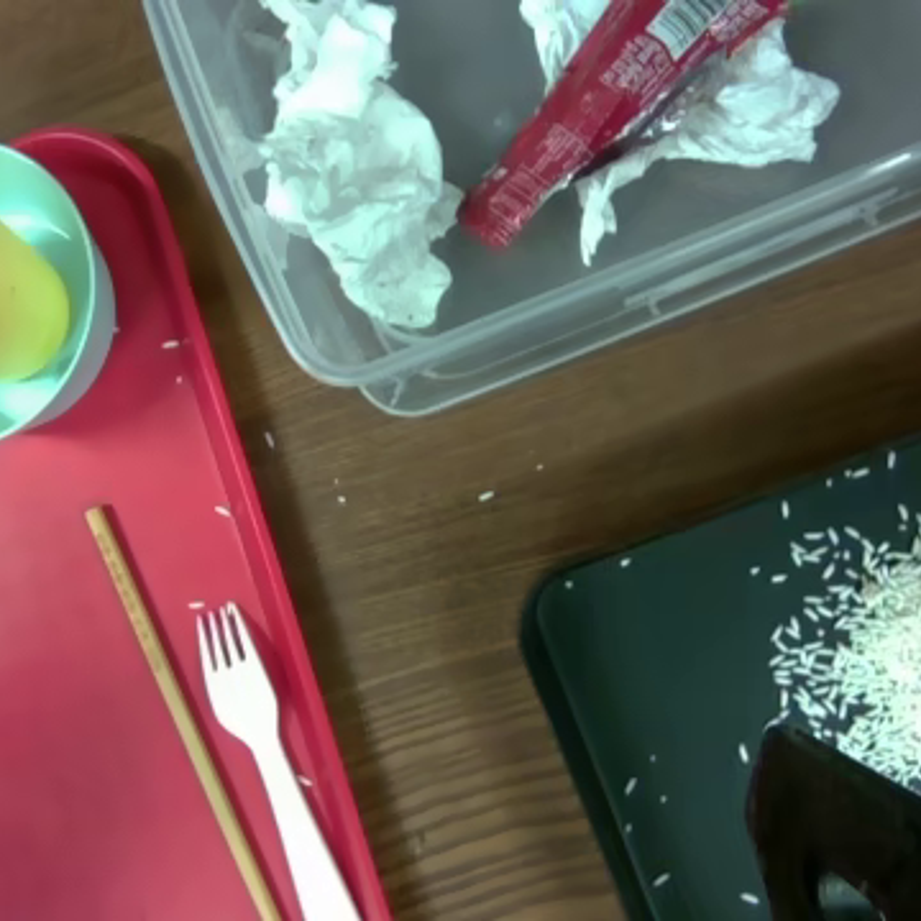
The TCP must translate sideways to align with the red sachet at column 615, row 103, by 9.1 centimetres to the right.
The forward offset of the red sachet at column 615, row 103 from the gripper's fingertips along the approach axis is 24.5 centimetres.
